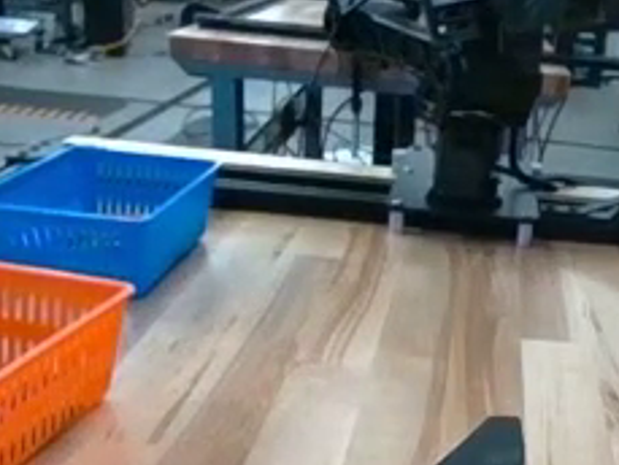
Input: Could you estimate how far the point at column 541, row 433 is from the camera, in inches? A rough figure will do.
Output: I'd say 17 inches.
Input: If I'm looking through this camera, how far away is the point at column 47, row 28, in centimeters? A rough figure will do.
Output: It's roughly 558 centimeters from the lens.
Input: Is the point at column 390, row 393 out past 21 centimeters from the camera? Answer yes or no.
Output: yes
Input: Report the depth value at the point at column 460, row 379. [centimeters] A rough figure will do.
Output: It's 49 centimeters away.
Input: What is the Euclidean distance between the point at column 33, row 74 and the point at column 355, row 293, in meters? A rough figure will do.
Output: They're about 4.96 meters apart.
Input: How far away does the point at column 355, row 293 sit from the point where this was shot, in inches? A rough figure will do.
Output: Estimated at 24 inches.
